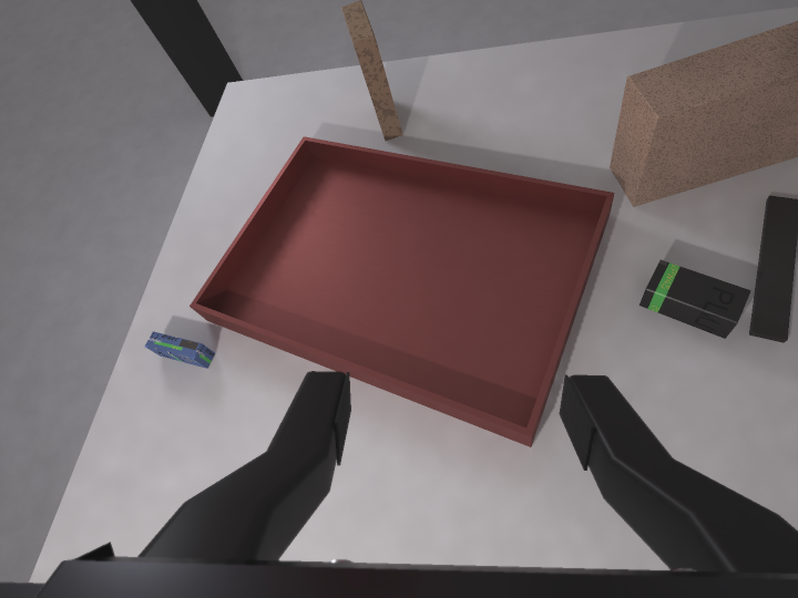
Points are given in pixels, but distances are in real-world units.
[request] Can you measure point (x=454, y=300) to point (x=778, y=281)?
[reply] about 0.216 metres
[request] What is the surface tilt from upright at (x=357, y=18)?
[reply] about 90°
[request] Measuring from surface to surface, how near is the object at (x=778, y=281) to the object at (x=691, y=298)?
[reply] about 0.008 metres
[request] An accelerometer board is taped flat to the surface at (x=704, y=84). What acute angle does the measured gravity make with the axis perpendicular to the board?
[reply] about 0°
